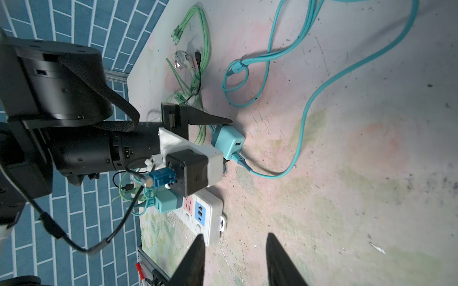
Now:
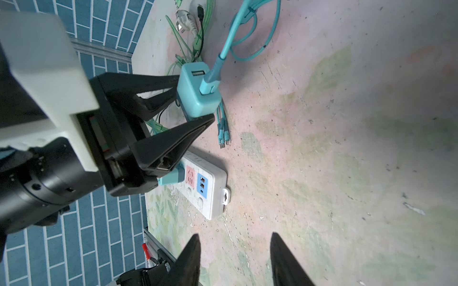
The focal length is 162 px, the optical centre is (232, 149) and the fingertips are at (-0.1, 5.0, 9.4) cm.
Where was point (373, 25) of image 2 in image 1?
[340, 98]
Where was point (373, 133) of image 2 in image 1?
[344, 183]
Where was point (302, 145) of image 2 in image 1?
[289, 185]
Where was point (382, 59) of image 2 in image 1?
[348, 126]
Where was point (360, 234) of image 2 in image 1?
[338, 266]
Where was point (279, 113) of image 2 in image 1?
[269, 155]
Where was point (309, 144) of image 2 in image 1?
[294, 185]
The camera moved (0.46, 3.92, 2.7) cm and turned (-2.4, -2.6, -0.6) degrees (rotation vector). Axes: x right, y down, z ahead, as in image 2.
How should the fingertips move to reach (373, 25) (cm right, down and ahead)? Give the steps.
In image 1: (340, 98)
Lens distortion: small
Without the rotation = (340, 98) rotated by (2.4, 2.6, 0.6) degrees = (353, 90)
Shift in y = 90 - 25 = 65 px
Pixels from centre = 90 - 149 = -59 px
Depth = (focal length * move down - pixels from centre * move ahead) / shift = (162 * 3.92 - (-59) * 2.7) / 65 = (635.04 - (-159.3)) / 65 = 794.34 / 65 = 12.2 cm
Right of the camera ≈ 10.6 cm
Down from the camera ≈ -8.8 cm
From the fingertips = (right, down, depth) - fingertips = (10.6, -8.8, 12.2) - (-0.1, 5.0, 9.4) = (10.7, -13.8, 2.8) cm
Is that point where the fingertips would close? no
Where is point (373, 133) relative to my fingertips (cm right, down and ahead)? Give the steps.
In image 1: (344, 183)
Lens distortion: small
Without the rotation = (344, 183) rotated by (2.4, 2.6, 0.6) degrees = (354, 178)
Shift in y = 178 - 133 = 45 px
Pixels from centre = 178 - 149 = 29 px
Depth = (focal length * move down - pixels from centre * move ahead) / shift = (162 * 3.92 - 29 * 2.7) / 45 = (635.04 - 78.3) / 45 = 556.74 / 45 = 12.4 cm
Right of the camera = (x - centre x) * depth / focal length = (373 - 232) * 12.4 / 162 = 10.8 cm
Down from the camera = (y - centre y) * depth / focal length = (133 - 149) * 12.4 / 162 = -1.2 cm
From the fingertips = (right, down, depth) - fingertips = (10.8, -1.2, 12.4) - (-0.1, 5.0, 9.4) = (10.9, -6.2, 3.0) cm
Is that point where the fingertips would close? no
